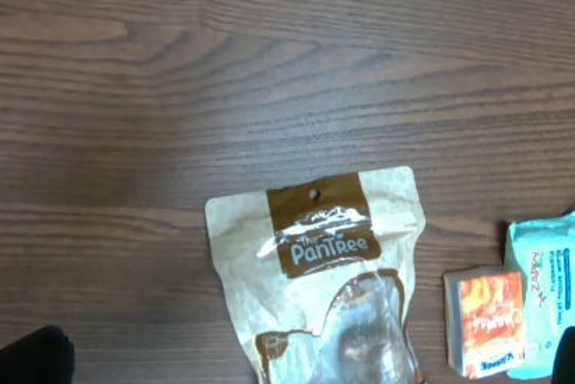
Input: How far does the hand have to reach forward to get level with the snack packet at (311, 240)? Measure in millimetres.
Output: Only counting the approach direction, the snack packet at (311, 240) is forward of the fingertip plane by 192 mm.
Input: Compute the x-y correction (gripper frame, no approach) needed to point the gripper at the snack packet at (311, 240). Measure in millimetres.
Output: To line the gripper up with the snack packet at (311, 240) in its own frame, it should move 5 mm to the right and 93 mm down.
